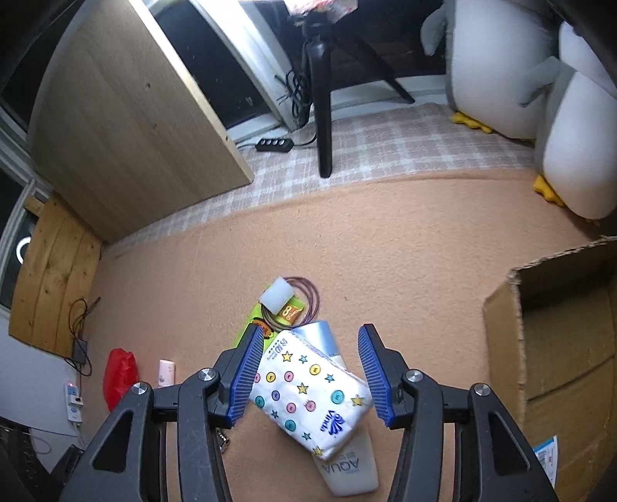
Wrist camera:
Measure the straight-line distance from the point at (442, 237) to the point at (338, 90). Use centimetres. 29.5 centimetres.
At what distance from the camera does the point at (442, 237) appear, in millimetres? 181 millimetres.
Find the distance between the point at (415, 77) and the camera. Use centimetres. 25.3 centimetres.
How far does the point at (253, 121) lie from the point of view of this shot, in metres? 0.362 metres.
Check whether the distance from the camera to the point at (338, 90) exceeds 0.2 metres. Yep.
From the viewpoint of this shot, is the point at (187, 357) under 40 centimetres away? Yep.
